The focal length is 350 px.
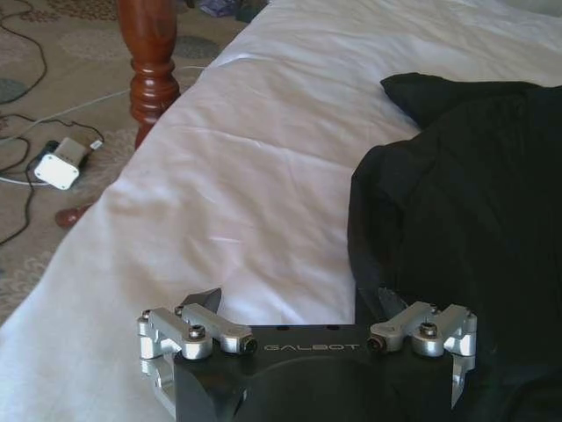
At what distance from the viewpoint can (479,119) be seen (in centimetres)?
33.0

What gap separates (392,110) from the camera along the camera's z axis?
0.451 meters

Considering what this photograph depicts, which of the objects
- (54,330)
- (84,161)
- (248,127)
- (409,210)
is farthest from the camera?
(84,161)

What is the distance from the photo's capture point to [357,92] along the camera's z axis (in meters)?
0.471

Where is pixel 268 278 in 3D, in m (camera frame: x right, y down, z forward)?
(-0.010, 0.043, 0.240)

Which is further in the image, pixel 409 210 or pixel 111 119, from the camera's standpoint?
pixel 111 119

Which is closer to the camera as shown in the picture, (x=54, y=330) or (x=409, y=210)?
(x=54, y=330)

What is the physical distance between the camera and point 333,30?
0.623 m

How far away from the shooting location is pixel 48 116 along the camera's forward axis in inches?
53.22

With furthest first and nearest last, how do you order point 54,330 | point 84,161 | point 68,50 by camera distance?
1. point 68,50
2. point 84,161
3. point 54,330

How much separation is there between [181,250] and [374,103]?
33.7 centimetres

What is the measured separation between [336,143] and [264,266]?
0.177 m

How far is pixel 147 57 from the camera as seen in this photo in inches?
23.94

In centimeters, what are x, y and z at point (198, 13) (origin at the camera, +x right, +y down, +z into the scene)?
(-63.5, -151.0, 256.6)

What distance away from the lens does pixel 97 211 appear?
256 mm

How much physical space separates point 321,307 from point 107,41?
7.375ft

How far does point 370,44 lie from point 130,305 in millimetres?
584

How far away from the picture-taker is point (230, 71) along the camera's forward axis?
0.442 meters

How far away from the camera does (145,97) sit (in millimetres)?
653

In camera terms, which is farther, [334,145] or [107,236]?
[334,145]

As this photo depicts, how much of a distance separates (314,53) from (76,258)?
460mm

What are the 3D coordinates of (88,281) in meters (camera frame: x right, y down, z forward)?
(-0.122, 0.041, 0.216)

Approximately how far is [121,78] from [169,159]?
1649 mm
